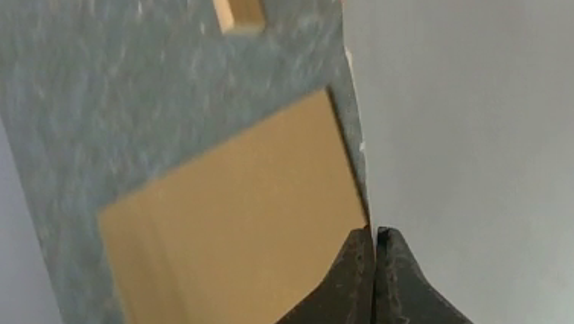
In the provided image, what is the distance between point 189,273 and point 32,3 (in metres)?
0.312

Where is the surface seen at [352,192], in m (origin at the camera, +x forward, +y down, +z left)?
(0.356, 0.017, -0.036)

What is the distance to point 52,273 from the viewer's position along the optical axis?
2.252ft

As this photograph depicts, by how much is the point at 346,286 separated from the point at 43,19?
58.5 cm

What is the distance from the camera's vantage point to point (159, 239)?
0.521 m

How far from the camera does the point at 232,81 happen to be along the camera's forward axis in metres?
0.425

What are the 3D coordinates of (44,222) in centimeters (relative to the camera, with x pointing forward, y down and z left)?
(68.2, 6.0, 23.2)

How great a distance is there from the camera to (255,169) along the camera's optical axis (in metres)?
0.417

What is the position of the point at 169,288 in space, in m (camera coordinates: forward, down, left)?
(0.517, 0.096, 0.087)

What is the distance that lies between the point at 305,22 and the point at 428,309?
293 mm

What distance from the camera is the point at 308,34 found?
0.368 m

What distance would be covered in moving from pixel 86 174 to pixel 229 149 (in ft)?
0.694

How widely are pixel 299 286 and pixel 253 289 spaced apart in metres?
0.046

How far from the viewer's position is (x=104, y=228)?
58.9cm

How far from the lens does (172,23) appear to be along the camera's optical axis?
0.469 meters

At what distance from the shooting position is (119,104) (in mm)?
540

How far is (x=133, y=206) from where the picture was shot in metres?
0.544
